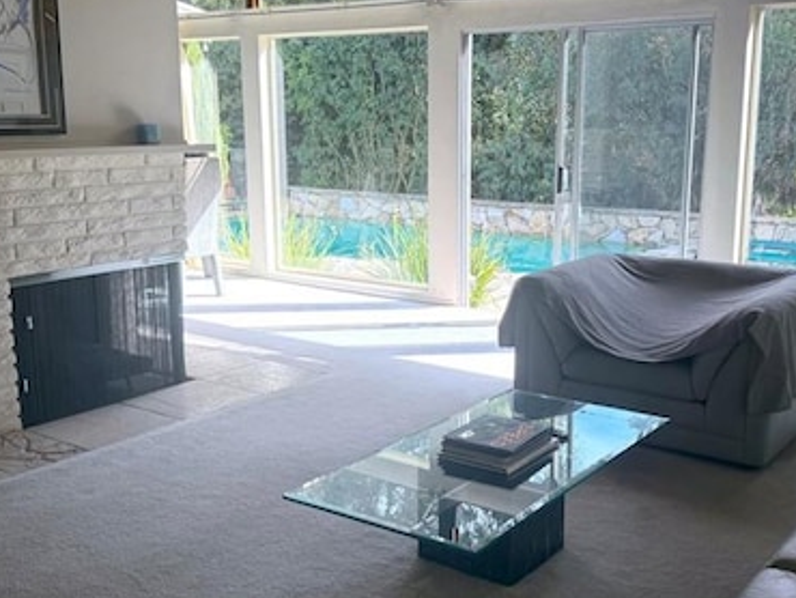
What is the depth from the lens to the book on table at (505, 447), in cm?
267.2
